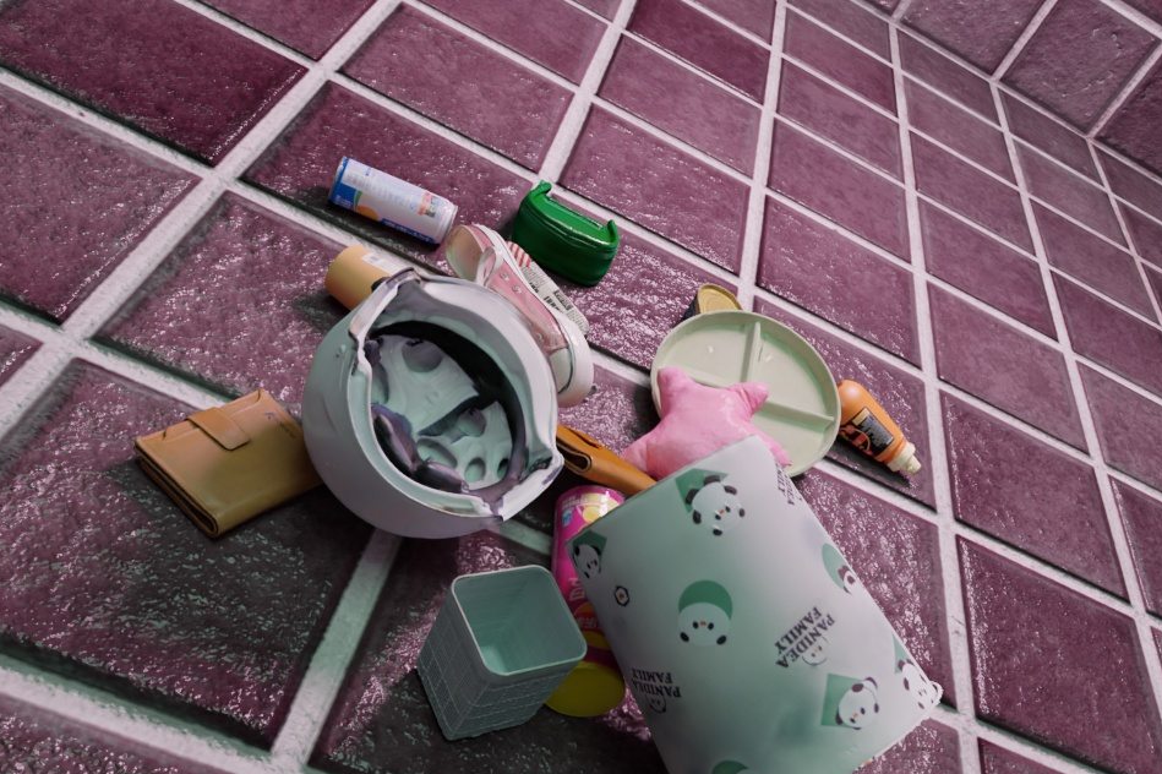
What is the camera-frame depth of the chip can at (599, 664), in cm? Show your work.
Edge pixels: (592, 484), (586, 717)
Actual span across the line of sight ≈ 20.7 cm
Span in pixels = √((592 − 586)² + (717 − 484)²) = 233 px
Focal length ≈ 1120 px
Depth = focal length × actual span / span in pixels = 1120 × 20.7 / 233 = 99.5 cm
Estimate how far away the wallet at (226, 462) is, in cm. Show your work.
Edge pixels: (154, 483), (297, 420)
Actual span across the line of sight ≈ 13.1 cm
Span in pixels = √((297 − 154)² + (483 − 420)²) = 156 px
Depth = focal length × actual span / span in pixels = 1120 × 13.1 / 156 = 94.1 cm
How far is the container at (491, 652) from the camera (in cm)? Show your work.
Edge pixels: (499, 569), (499, 730)
Actual span across the line of sight ≈ 12.6 cm
Span in pixels = 730 − 569 = 161 px
Depth = focal length × actual span / span in pixels = 1120 × 12.6 / 161 = 87.7 cm
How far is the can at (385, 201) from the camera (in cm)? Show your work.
Edge pixels: (334, 178), (451, 227)
Actual span across the line of sight ≈ 14.3 cm
Span in pixels = √((451 − 334)² + (227 − 178)²) = 127 px
Depth = focal length × actual span / span in pixels = 1120 × 14.3 / 127 = 126.1 cm
